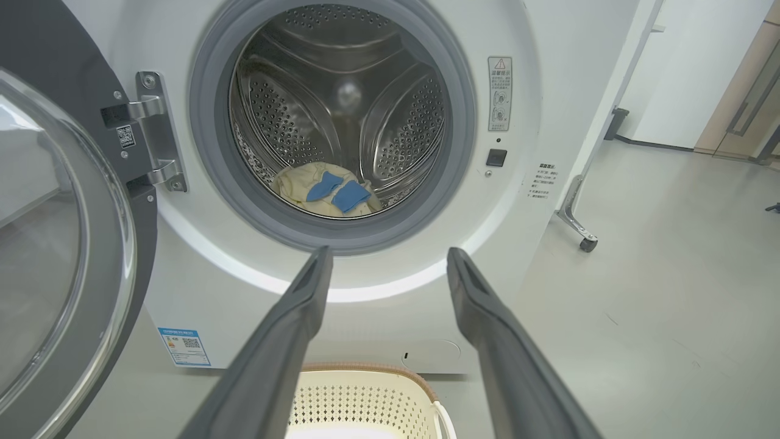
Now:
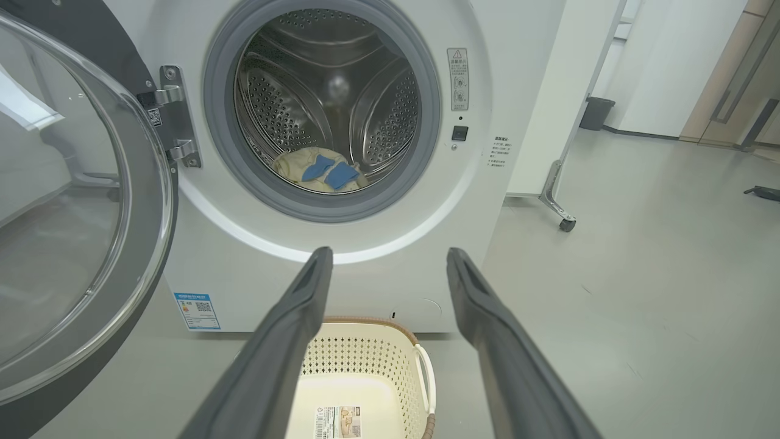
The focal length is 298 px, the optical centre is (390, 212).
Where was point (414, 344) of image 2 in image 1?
[432, 399]
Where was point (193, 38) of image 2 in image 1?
[176, 38]
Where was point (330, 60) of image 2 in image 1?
[340, 65]
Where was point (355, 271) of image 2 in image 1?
[365, 310]
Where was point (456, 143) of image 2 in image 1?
[491, 169]
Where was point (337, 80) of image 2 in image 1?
[348, 88]
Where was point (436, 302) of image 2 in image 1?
[455, 342]
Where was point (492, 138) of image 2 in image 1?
[536, 165]
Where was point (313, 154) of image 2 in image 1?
[319, 170]
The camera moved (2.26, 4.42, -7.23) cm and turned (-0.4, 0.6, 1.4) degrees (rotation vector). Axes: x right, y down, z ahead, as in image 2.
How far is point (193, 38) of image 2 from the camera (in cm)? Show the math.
In image 1: (176, 38)
Lens distortion: too large to triangulate
Estimated depth ≈ 35.2 cm
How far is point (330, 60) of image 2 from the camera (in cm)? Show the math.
In image 1: (340, 65)
Lens distortion: small
Corrected for the turn = (340, 65) rotated by (0.4, -0.6, -1.4) degrees = (333, 63)
Shift in x = 333 − 330 = 3 px, too small to triangulate
Estimated depth ≈ 63.7 cm
